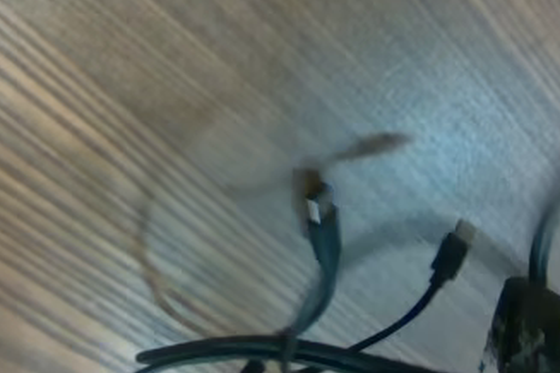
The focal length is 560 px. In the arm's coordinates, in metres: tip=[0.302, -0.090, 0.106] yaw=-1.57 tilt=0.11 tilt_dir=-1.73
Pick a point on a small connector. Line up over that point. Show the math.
Small connector: pixel (454, 247)
Where the gripper would land: (199, 47)
Offset right in the picture ~ 0.119 m
Offset up in the picture ~ -0.105 m
Picture right, in the arm's axes = (cos(yaw), sin(yaw)) = (cos(-1.57), sin(-1.57)) = (0.001, -1.000)
Picture up, in the arm's axes = (-sin(yaw), cos(yaw)) = (1.000, 0.001)
Move = offset right * picture right + offset up * picture up = 0.119 * (0.001, -1.000) + (-0.105) * (1.000, 0.001) = (-0.105, -0.119) m
Target = tip + move = (0.302, -0.090) + (-0.105, -0.119) = (0.197, -0.209) m
Length of the move = sqrt((-0.105)**2 + (-0.119)**2) = 0.159 m
Lined up before the move (within 0.02 m)? 0.159 >= 0.02, so no
